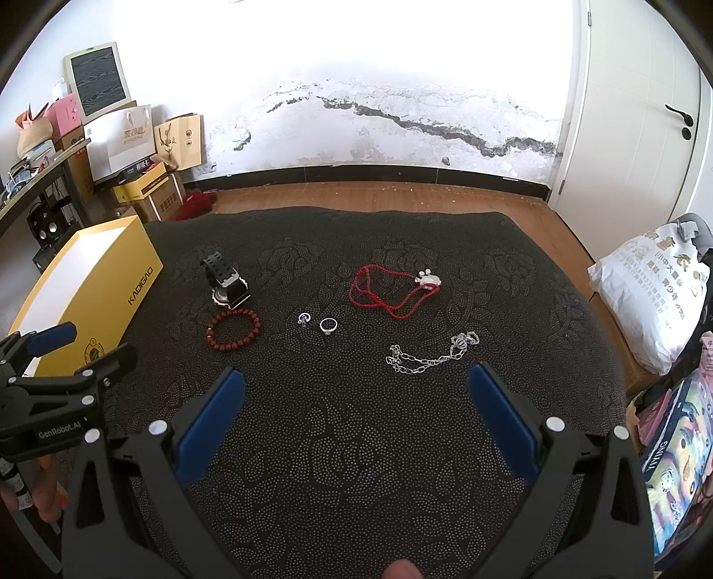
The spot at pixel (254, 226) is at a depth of 44.4 centimeters.
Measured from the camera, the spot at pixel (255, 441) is 20.9 centimeters away.
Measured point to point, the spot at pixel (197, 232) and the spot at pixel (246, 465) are 42.4 centimeters apart.
